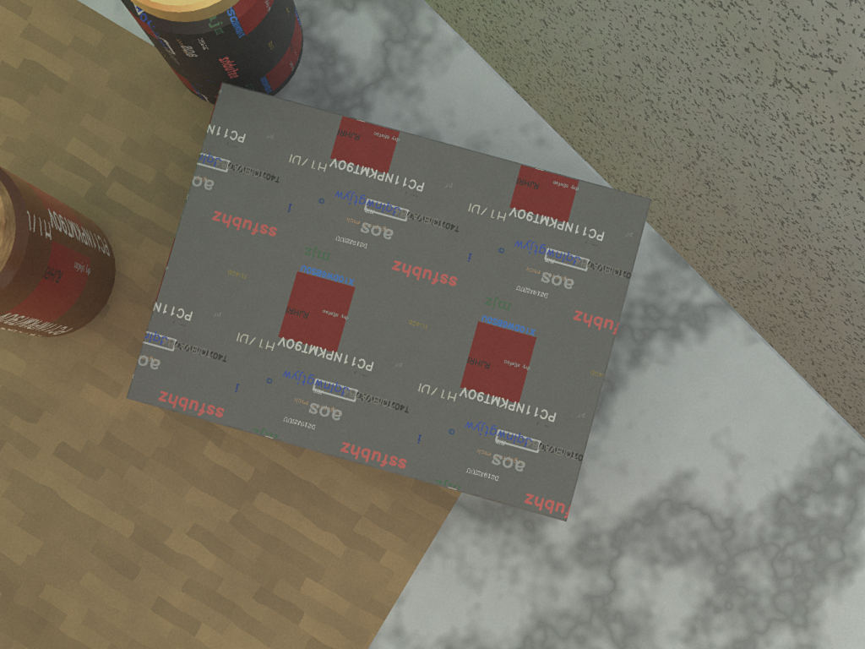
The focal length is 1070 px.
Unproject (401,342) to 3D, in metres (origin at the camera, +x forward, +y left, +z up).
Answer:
(0.503, 0.014, -0.009)

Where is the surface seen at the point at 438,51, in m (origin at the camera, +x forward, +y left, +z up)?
(0.577, -0.003, 0.147)

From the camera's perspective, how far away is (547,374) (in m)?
0.50

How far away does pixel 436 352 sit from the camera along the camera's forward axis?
50.2 cm

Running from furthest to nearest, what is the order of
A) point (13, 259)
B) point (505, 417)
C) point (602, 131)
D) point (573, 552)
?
1. point (602, 131)
2. point (573, 552)
3. point (505, 417)
4. point (13, 259)

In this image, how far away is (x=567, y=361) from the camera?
19.76 inches

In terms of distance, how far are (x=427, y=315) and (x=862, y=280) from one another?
376 mm

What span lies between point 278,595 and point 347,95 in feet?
0.87

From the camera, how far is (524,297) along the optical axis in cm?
50.4

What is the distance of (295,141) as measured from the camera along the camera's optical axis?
0.51 m

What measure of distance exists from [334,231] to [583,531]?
20.1 cm

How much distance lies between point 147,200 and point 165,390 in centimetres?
12.2

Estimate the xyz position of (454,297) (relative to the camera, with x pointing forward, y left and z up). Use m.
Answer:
(0.504, -0.011, 0.013)

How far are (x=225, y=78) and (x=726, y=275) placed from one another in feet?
1.88

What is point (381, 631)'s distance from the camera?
1.806 feet

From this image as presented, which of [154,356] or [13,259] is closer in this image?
[13,259]

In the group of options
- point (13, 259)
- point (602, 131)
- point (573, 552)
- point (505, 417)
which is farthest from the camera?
point (602, 131)

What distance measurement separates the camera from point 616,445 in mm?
559

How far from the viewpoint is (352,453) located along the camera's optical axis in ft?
1.63

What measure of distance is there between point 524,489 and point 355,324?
111mm

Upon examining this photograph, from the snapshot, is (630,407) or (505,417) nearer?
(505,417)

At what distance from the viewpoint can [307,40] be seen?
0.58 metres
